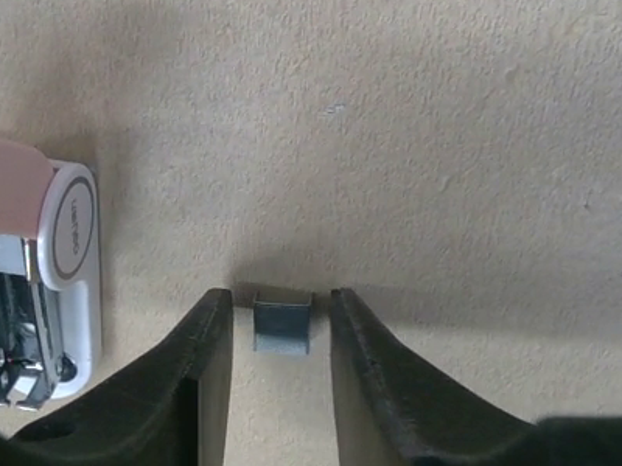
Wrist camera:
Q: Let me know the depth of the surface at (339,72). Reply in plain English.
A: Maybe 12.9 centimeters.
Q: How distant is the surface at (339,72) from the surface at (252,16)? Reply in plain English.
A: The distance is about 1.9 centimeters.
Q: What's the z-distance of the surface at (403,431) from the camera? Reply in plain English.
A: Around 7.2 centimeters.
